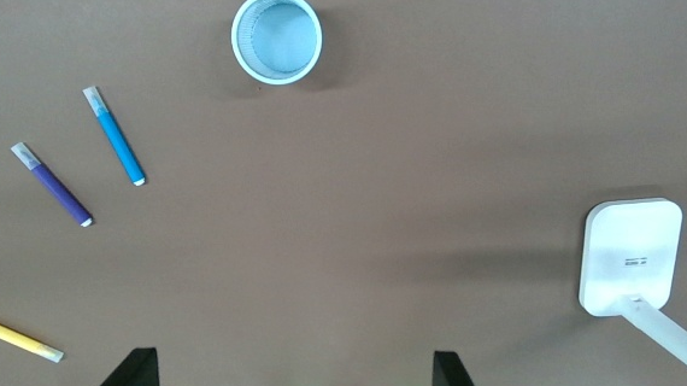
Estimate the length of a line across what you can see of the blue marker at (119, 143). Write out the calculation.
True size ≈ 13.2 cm
Opposite edges: (88, 88), (141, 183)
Size in the image = √((141 − 88)² + (183 − 88)²) = 109 px
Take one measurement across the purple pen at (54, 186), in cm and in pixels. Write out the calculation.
True size ≈ 13.4 cm
Opposite edges: (16, 144), (89, 224)
Size in the image = √((89 − 16)² + (224 − 144)²) = 108 px
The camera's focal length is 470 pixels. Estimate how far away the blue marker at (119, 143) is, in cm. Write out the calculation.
Distance = focal length × true size / size in the image = 470 × 13.2 / 109 = 56.9 cm
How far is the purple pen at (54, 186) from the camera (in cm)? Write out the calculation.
Distance = focal length × true size / size in the image = 470 × 13.4 / 108 = 58.3 cm
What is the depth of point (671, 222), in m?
0.601
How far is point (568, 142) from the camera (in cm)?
59.1
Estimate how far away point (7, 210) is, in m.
0.623
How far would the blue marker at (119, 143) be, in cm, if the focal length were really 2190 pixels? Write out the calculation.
Distance = focal length × true size / size in the image = 2190 × 13.2 / 109 = 265.2 cm
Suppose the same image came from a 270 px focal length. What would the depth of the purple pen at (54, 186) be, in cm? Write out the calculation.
Distance = focal length × true size / size in the image = 270 × 13.4 / 108 = 33.5 cm
